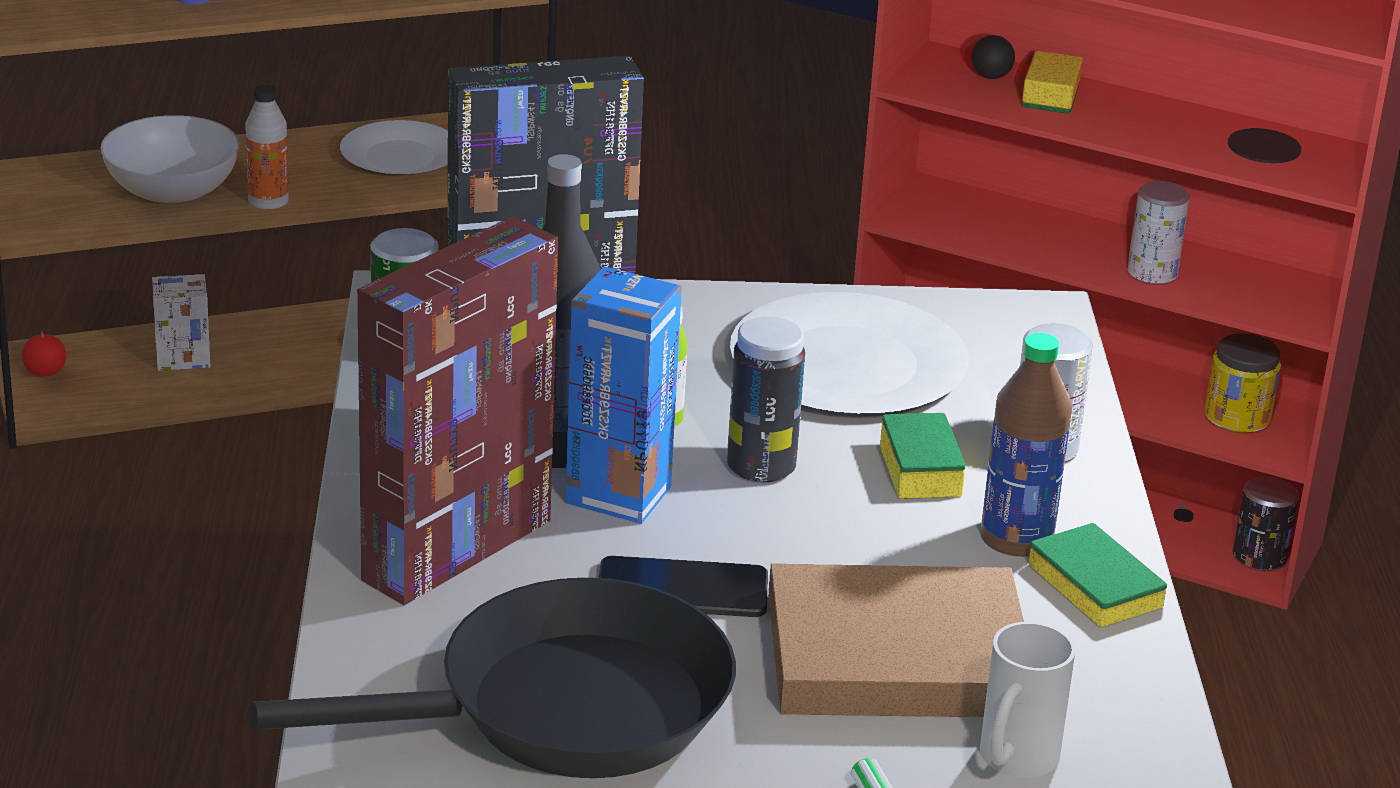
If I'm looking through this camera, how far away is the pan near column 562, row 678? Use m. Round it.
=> 2.4m
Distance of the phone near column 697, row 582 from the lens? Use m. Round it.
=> 2.5m
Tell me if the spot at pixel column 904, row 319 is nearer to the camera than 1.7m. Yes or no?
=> no
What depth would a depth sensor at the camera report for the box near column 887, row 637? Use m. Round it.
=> 2.4m
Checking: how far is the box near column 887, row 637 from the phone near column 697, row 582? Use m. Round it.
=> 0.2m
